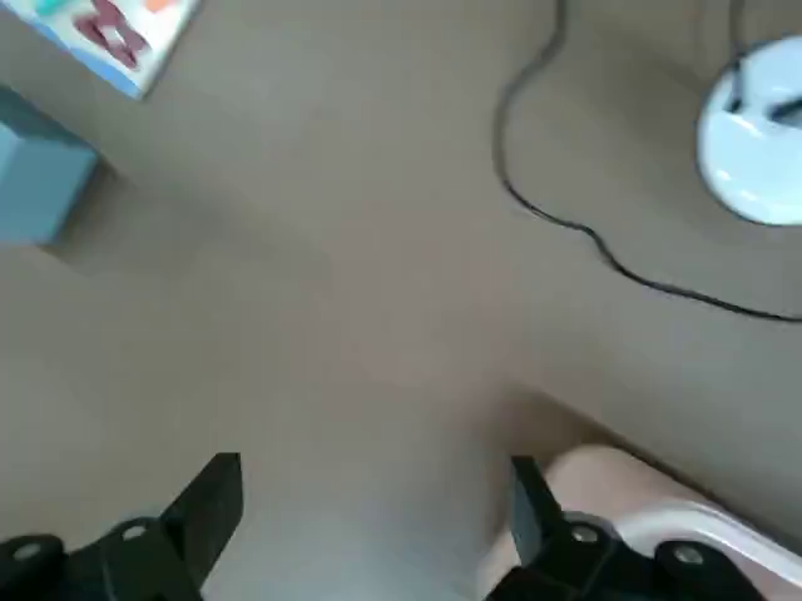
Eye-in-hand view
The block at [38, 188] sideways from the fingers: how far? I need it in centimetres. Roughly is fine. Left 26 centimetres.
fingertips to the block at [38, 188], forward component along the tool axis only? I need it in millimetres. 210 millimetres.
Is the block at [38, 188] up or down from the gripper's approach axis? Up.
